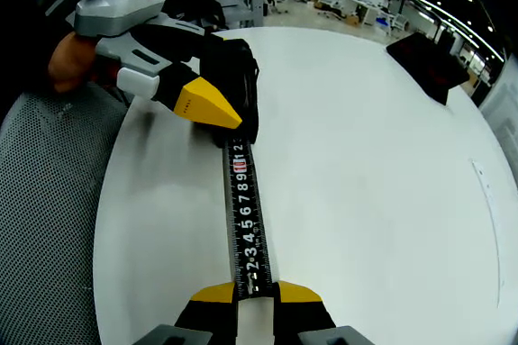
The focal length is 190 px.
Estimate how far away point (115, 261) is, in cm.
12.8
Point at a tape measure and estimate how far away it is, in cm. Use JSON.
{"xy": [252, 277], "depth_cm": 10.7}
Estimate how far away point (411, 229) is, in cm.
13.9
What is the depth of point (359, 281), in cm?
12.3
